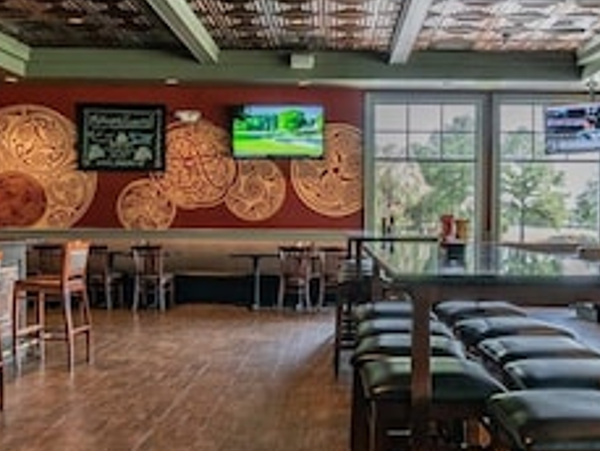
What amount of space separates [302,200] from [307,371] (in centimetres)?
596

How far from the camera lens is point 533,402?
2.00 m

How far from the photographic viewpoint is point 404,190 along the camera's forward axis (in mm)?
12783

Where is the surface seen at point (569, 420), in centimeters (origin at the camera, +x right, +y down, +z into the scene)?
(59, 43, 189)

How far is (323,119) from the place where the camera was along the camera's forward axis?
12459 millimetres

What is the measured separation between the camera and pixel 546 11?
9.17m

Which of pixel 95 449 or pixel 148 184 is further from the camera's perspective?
pixel 148 184

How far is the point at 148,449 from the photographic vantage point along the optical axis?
4.50m

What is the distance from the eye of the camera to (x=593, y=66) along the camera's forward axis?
1107cm

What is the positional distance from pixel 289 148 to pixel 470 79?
105 inches

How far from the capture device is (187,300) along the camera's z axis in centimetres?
1226

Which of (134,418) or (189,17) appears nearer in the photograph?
(134,418)

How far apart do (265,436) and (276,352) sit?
118 inches

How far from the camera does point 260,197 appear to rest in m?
12.5

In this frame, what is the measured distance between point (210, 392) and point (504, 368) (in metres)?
3.37

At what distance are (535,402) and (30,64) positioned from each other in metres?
10.8

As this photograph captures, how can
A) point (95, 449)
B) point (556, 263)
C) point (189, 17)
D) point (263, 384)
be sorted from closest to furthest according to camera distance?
1. point (556, 263)
2. point (95, 449)
3. point (263, 384)
4. point (189, 17)

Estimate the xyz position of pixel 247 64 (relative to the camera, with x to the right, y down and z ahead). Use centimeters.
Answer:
(-69, -215, 1172)

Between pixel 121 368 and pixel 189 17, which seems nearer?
pixel 121 368

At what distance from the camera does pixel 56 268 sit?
449 inches

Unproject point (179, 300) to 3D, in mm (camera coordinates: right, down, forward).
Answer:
(-1663, 1039, 12244)

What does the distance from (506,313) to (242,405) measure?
2009 mm

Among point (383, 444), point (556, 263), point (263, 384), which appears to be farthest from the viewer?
point (263, 384)
